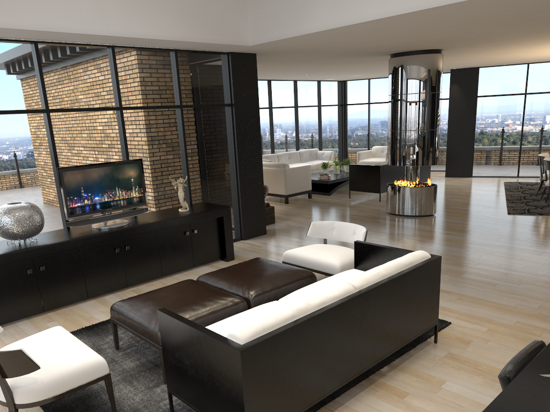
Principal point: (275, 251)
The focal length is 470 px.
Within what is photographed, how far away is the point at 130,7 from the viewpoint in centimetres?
501

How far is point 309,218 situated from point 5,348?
20.1 feet

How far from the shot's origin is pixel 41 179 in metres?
5.30

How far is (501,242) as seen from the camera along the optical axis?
6570 mm

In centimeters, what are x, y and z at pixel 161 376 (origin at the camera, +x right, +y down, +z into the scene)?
(-85, 94, 356)

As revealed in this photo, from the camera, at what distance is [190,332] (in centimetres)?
269

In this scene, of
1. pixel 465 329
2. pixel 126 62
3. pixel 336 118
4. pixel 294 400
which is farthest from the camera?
pixel 336 118

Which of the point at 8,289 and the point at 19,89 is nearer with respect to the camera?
the point at 8,289

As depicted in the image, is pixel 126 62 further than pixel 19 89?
Yes

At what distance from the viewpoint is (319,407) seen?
10.2 ft

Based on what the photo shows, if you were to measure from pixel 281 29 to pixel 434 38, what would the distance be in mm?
2165

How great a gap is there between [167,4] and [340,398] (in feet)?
15.1

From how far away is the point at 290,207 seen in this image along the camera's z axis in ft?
32.2

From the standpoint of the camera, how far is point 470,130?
12192 millimetres

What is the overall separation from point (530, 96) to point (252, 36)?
8550 millimetres

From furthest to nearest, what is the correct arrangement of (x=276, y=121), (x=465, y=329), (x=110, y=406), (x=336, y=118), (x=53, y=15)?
(x=336, y=118) → (x=276, y=121) → (x=53, y=15) → (x=465, y=329) → (x=110, y=406)

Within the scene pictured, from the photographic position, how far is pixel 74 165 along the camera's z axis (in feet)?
18.1

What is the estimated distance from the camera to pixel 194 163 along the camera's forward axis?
6649 millimetres

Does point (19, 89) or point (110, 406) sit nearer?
point (110, 406)

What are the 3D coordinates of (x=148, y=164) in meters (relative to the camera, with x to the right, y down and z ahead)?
(-1.65, -1.13, 6.17)

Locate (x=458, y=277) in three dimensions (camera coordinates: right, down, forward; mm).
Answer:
(2070, 290, 5352)

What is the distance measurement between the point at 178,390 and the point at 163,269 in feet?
9.75

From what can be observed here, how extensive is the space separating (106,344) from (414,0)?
13.9ft
